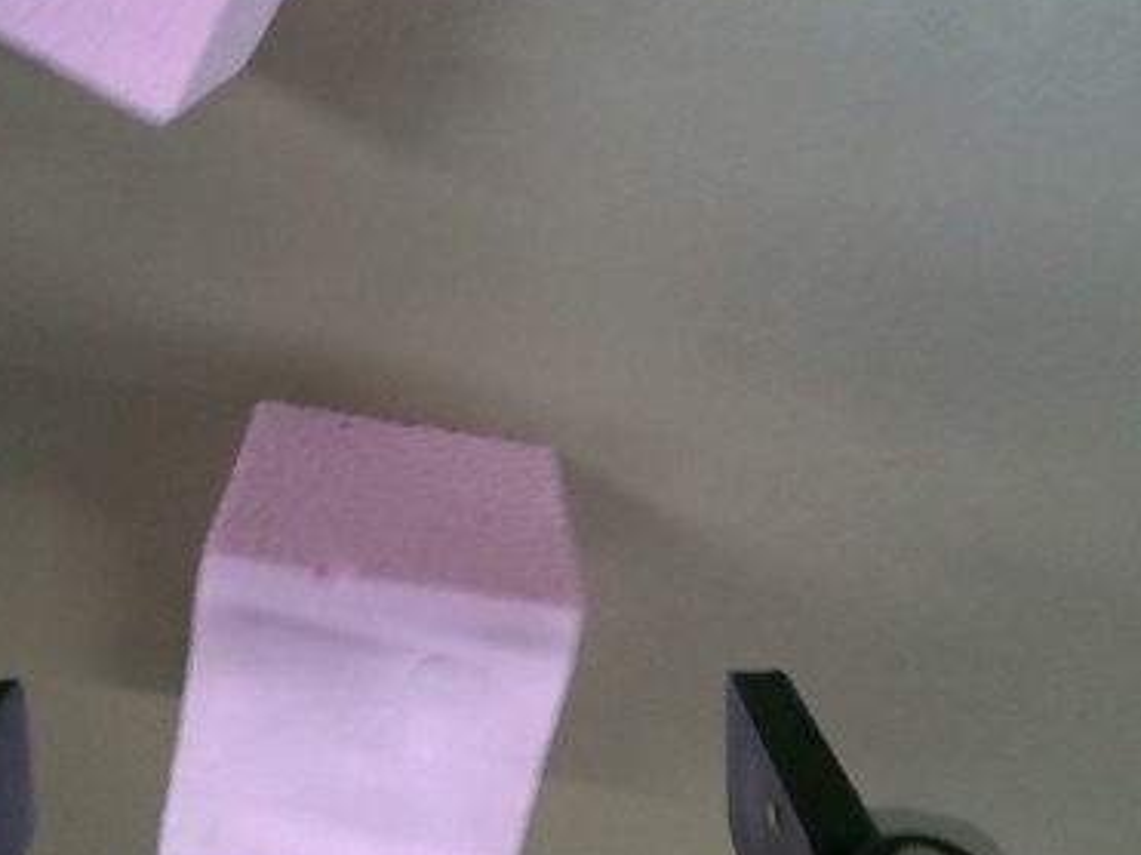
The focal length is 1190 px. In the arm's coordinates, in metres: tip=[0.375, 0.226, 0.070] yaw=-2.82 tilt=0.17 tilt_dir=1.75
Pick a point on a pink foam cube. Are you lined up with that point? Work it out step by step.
Pink foam cube: at (376, 702)
Spot straight below the gripper: (390, 616)
Error right in the picture ≈ -0.002 m
Error up in the picture ≈ -0.016 m
Picture right, in the arm's axes = (cos(yaw), sin(yaw)) = (cos(-2.82), sin(-2.82)) = (-0.949, -0.316)
Picture up, in the arm's axes = (-sin(yaw), cos(yaw)) = (0.316, -0.949)
Move = error right * picture right + error up * picture up = -0.002 * (-0.949, -0.316) + (-0.016) * (0.316, -0.949) = (-0.003, 0.016) m
Goal = tip + move = (0.375, 0.226) + (-0.003, 0.016) = (0.372, 0.242) m
Distance to move = sqrt((-0.003)^2 + 0.016^2) = 0.016 m
Lined up (within 0.02 m)? 0.016 < 0.02, so yes
